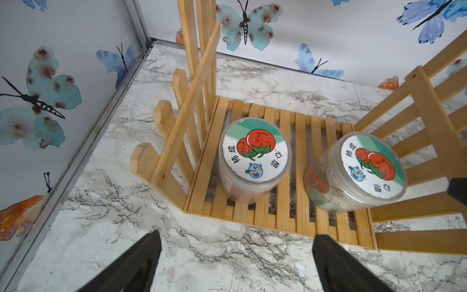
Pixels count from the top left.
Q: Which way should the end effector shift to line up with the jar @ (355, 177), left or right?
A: right
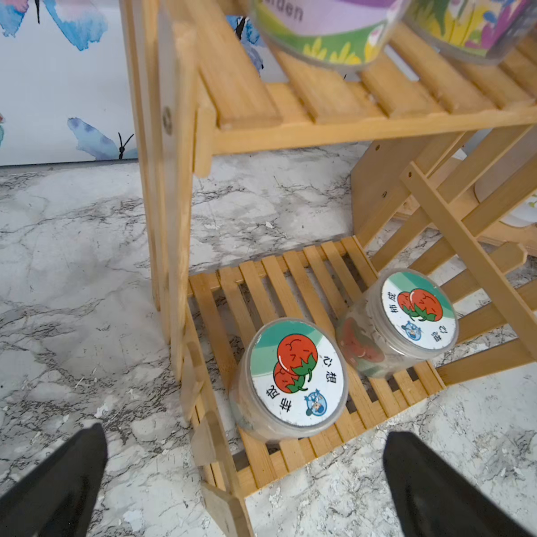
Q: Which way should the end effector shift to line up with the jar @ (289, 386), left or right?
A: right
